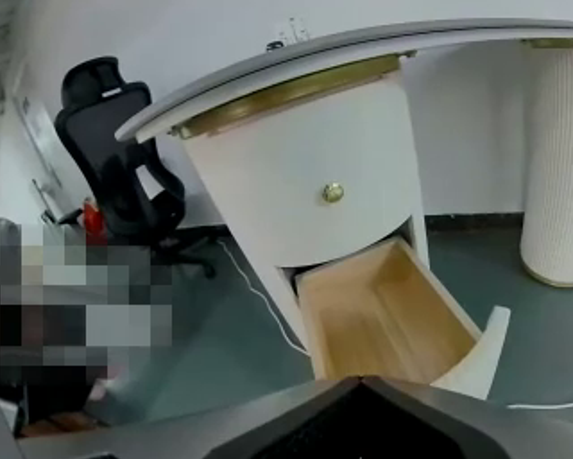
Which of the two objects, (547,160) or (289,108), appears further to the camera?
(547,160)

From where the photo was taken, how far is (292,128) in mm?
311

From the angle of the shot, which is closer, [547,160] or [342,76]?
[342,76]

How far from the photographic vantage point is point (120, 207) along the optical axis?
1.222m

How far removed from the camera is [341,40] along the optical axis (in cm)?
20.5

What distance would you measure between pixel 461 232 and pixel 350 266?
75.9cm

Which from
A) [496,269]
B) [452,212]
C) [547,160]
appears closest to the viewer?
[547,160]

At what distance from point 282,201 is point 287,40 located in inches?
19.18

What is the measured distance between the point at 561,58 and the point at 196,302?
1612 millimetres

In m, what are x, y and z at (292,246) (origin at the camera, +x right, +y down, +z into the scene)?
(0.009, 0.025, 0.398)

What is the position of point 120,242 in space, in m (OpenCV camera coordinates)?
(-0.783, 0.056, 1.261)

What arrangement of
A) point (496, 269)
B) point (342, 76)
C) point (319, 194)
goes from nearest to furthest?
point (342, 76) < point (319, 194) < point (496, 269)

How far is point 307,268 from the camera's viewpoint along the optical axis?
0.515 m

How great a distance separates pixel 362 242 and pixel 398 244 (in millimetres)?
136

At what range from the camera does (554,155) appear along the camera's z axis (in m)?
0.441

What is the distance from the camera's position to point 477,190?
86.6cm

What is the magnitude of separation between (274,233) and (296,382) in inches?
23.19

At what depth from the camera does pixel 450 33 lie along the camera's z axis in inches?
9.18

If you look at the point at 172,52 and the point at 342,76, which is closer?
the point at 342,76

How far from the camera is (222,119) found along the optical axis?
1.060 ft

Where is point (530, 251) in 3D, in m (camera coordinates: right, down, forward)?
(0.763, 0.068, 0.624)

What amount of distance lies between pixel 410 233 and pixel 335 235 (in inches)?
6.88

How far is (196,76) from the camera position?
3.928 feet
